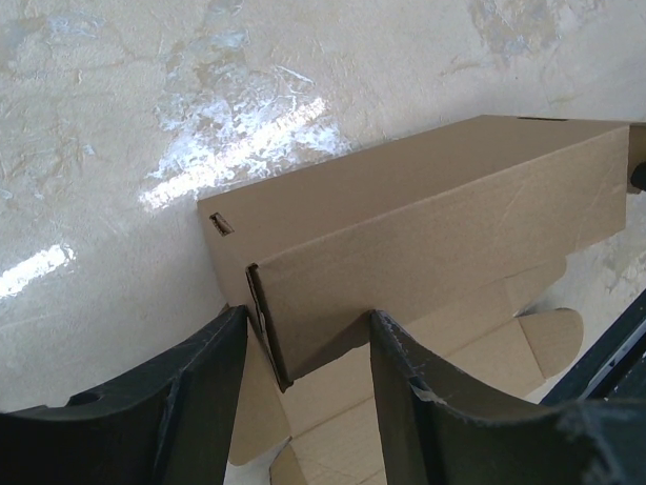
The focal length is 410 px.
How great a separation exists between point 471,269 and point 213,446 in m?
0.109

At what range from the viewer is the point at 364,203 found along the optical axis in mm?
150

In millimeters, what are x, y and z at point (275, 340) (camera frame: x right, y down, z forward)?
(-15, 31, 131)

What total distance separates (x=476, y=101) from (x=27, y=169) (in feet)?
0.851

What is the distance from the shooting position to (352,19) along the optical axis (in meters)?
0.243

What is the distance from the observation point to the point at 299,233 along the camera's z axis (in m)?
0.137

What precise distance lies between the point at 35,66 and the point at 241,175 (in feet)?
0.339

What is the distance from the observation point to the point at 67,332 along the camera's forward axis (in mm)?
192

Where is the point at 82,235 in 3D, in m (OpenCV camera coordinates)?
(-0.114, -0.003, 0.195)

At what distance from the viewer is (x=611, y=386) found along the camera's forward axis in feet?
1.041

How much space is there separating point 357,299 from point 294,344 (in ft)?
0.085

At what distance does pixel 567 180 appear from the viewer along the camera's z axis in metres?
0.166

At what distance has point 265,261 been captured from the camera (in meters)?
0.124

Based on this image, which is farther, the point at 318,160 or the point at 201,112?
the point at 318,160

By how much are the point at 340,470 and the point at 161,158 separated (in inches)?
7.71

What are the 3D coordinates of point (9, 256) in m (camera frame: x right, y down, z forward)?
(-0.141, 0.006, 0.185)

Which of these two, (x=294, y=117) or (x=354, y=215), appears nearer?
(x=354, y=215)

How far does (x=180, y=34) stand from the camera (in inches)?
8.26

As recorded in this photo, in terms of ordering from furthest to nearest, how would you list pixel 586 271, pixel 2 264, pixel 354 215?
1. pixel 586 271
2. pixel 2 264
3. pixel 354 215

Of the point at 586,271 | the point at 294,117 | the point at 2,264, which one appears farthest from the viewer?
the point at 586,271

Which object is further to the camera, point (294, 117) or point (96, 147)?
point (294, 117)

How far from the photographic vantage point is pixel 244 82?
221 mm

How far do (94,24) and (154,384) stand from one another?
19.2 cm
